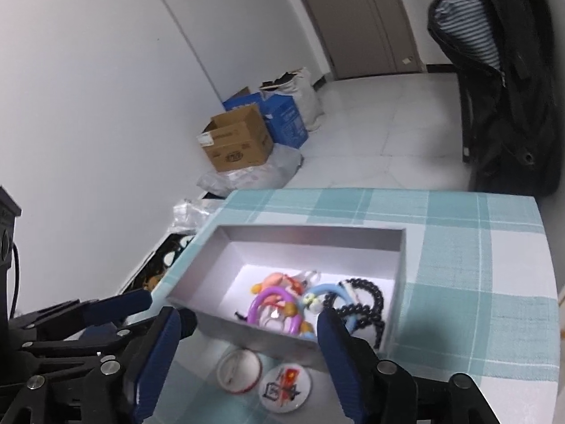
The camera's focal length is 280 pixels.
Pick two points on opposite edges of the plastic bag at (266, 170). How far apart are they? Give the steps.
Actual size: about 44.4 cm
Edges: (213, 193), (301, 156)
Size in the image = sqrt((301 - 213)^2 + (193 - 156)^2) = 95 px
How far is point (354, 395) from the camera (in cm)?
6.7
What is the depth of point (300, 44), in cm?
181.3
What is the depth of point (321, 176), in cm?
113.4
